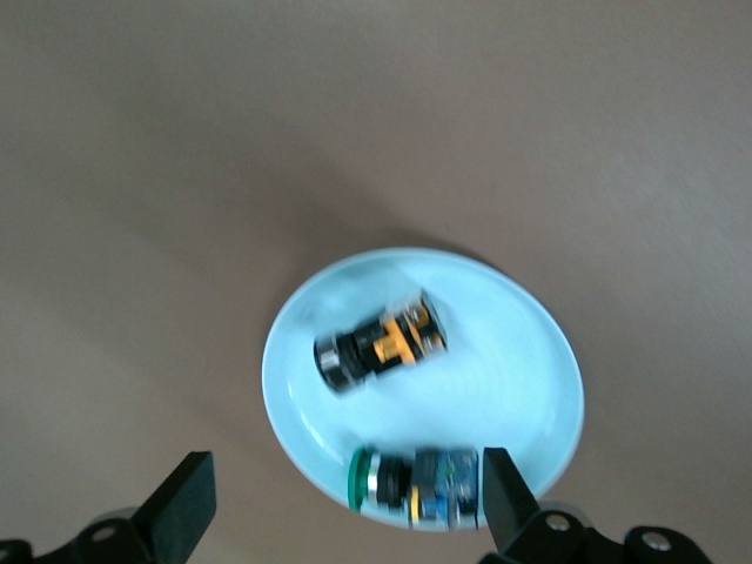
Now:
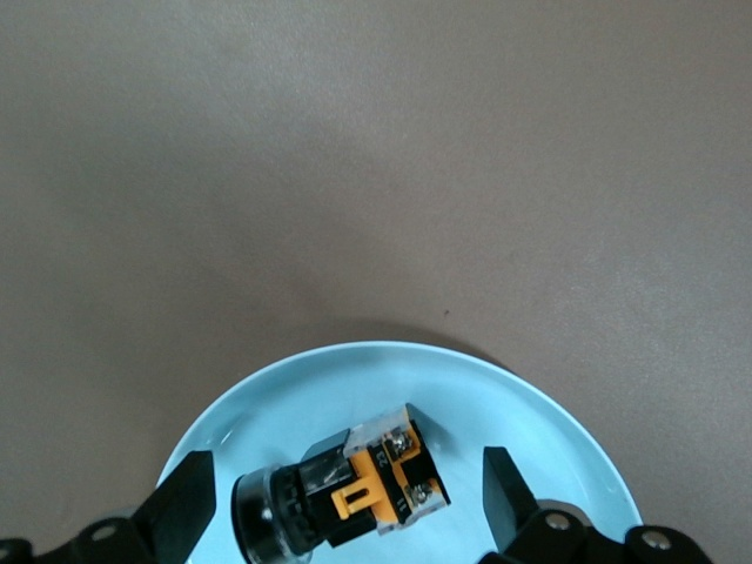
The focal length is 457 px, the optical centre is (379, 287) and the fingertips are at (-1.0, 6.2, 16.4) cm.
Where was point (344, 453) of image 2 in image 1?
[381, 322]
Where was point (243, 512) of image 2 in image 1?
[321, 357]
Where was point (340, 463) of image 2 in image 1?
[378, 328]
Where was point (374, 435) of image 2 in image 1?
[399, 311]
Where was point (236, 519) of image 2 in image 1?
[318, 361]
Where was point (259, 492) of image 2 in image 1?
[329, 346]
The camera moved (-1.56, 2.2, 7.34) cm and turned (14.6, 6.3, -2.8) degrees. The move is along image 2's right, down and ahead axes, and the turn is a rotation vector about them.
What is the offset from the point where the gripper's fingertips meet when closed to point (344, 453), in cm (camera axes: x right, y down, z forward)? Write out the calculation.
In image 1: (381, 322)
Lens distortion: small
Corrected for the turn = (381, 322) rotated by (-14.6, -6.3, 2.8) degrees = (324, 444)
Shift in x = 324 - 344 = -20 px
Pixels from centre = 324 - 379 = -55 px
Depth = (focal length * move right - pixels from centre * move ahead) / shift = (457 * (-1.56) - (-55) * 7.34) / (-20) = (-712.92 - (-403.7)) / (-20) = -309.22 / (-20) = 15.5 cm
Right of the camera = (x - centre x) * depth / focal length = (344 - 379) * 15.5 / 457 = -1.2 cm
Down from the camera = (y - centre y) * depth / focal length = (453 - 287) * 15.5 / 457 = 5.6 cm
From the fingertips = (right, down, depth) - fingertips = (-1.2, 5.6, 15.5) - (-1.0, 6.2, 16.4) = (-0.2, -0.6, -0.9) cm
Is that point where the fingertips would close? yes
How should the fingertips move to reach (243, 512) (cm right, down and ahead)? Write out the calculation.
In image 1: (321, 357)
Lens distortion: small
Corrected for the turn = (321, 357) rotated by (-14.6, -6.3, 2.8) degrees = (255, 482)
Shift in y = 482 - 512 = -30 px
Pixels from centre = 482 - 287 = 195 px
Depth = (focal length * move down - pixels from centre * move ahead) / shift = (457 * 2.2 - 195 * 7.34) / (-30) = (1005.4 - 1431.3) / (-30) = -425.9 / (-30) = 14.2 cm
Right of the camera = (x - centre x) * depth / focal length = (243 - 379) * 14.2 / 457 = -4.2 cm
Down from the camera = (y - centre y) * depth / focal length = (512 - 287) * 14.2 / 457 = 7.0 cm
From the fingertips = (right, down, depth) - fingertips = (-4.2, 7.0, 14.2) - (-1.0, 6.2, 16.4) = (-3.2, 0.8, -2.2) cm
Is that point where the fingertips would close? maybe
